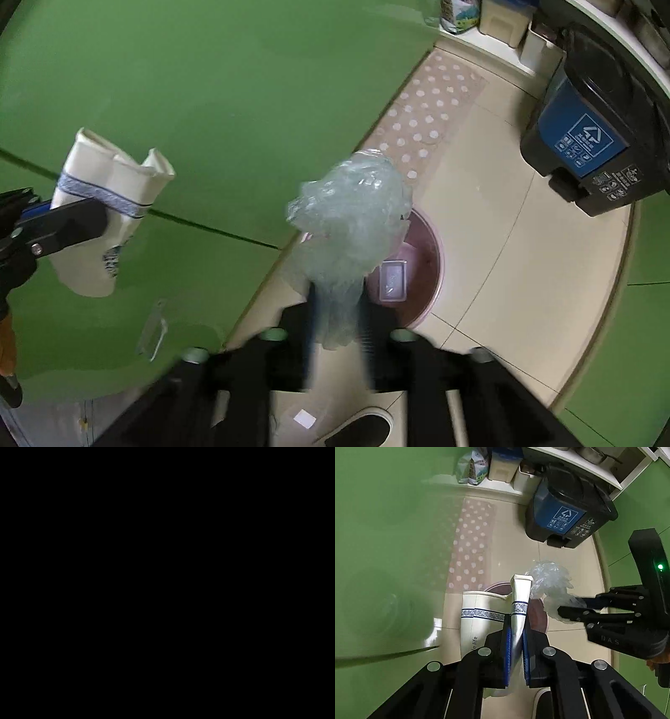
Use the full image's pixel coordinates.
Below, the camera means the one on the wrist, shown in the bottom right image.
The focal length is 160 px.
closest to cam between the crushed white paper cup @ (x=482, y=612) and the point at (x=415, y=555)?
The crushed white paper cup @ (x=482, y=612) sits closer.
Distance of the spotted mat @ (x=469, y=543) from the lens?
Depth: 799 mm.
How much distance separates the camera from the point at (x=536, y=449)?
Roughly 595 mm from the viewpoint.
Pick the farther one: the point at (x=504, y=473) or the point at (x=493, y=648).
The point at (x=504, y=473) is more distant.
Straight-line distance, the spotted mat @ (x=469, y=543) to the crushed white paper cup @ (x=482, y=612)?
Best guess: 707 mm.
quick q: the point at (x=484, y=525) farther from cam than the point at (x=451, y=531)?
Yes
